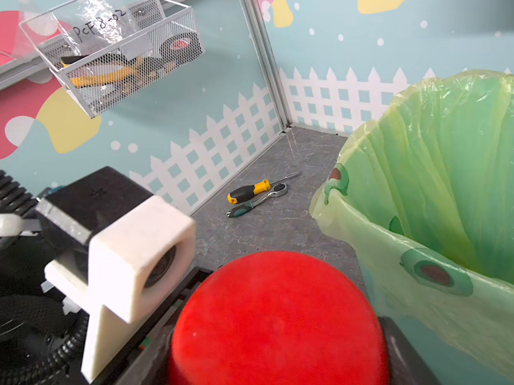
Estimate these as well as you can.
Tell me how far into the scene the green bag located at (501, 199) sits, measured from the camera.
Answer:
Around 29.9 cm.
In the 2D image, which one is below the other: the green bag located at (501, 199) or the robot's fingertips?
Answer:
In the 2D image, the robot's fingertips are below the green bag located at (501, 199).
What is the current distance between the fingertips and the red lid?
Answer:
1.7 cm away.
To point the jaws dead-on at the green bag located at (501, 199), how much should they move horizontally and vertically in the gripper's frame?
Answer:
Shift 24.4 cm right and 5.5 cm down.
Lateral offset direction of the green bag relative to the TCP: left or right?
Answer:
Right, that's it.
